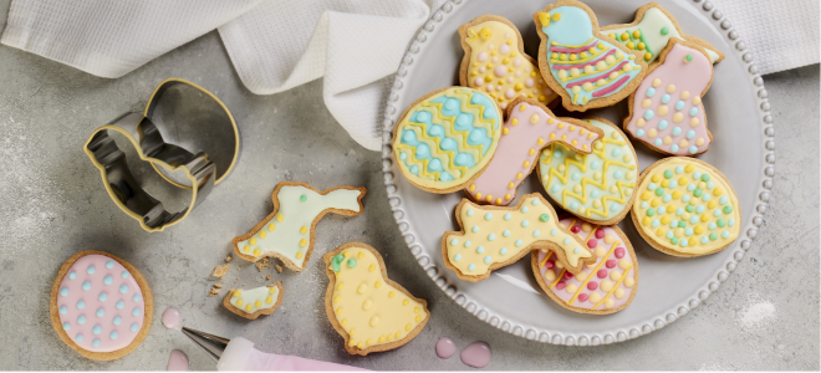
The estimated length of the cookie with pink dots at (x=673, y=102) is 0.073 m.
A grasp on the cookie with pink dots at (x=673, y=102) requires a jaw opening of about 0.047 m.
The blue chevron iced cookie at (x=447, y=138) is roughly 0.061 m across.
